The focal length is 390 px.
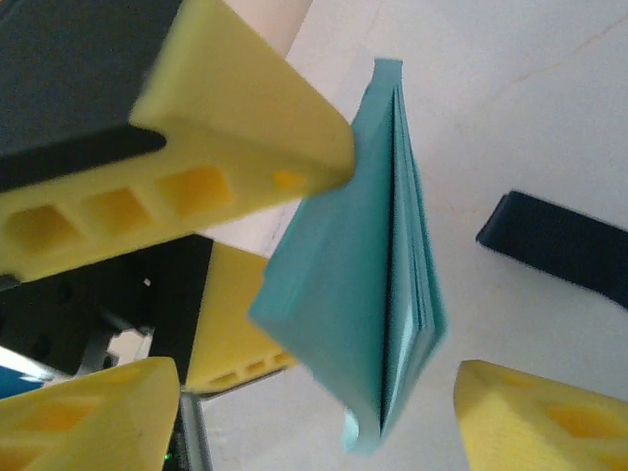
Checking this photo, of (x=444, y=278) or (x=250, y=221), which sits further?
(x=250, y=221)

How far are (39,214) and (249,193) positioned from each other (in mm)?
32

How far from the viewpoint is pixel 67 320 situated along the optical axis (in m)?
0.104

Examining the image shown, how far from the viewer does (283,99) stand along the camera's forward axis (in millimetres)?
66

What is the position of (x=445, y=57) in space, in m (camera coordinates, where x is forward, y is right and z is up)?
(0.252, 0.084, 0.114)

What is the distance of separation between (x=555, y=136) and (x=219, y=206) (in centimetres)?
16.9

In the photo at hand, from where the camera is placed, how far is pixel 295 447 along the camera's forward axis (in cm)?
25.8

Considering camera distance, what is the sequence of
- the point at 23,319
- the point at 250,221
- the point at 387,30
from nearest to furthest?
the point at 23,319
the point at 387,30
the point at 250,221

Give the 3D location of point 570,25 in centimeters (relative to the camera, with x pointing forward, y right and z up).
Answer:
(18.5, 12.1, 9.9)

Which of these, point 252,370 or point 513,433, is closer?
point 513,433

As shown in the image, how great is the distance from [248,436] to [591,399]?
0.957 ft

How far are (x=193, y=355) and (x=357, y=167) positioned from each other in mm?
96

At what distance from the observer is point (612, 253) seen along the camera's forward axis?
136 mm

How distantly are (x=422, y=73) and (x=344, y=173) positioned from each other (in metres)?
0.228

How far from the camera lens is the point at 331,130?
0.072 metres

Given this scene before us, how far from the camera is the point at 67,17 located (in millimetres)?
64

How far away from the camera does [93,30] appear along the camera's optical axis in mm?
61

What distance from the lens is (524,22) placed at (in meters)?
0.208

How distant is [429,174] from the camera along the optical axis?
0.762 ft

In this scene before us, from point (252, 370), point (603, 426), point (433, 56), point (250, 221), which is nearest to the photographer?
point (603, 426)

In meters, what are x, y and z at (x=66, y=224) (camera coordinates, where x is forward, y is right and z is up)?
(0.062, -0.040, 0.002)

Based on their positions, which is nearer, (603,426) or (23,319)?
(603,426)

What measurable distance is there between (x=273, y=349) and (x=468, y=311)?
0.100 meters
